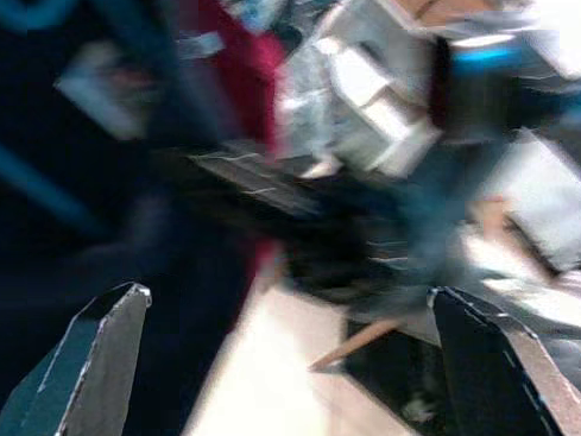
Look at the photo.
Question: Quick one: depth of pixel x=112, y=393? [cm]
Answer: Looks like 8 cm.

Question: Estimate the camera's range to pixel x=52, y=415. [cm]
Answer: Maybe 6 cm.

Question: What depth does the camera see pixel x=33, y=421 at? [cm]
Answer: About 6 cm from the camera.

Question: Pixel x=497, y=323 is how far from the camera? [cm]
Answer: 9 cm or so.

Question: Please tell me the depth of pixel x=118, y=427 as seen from the camera. [cm]
Answer: Roughly 8 cm.

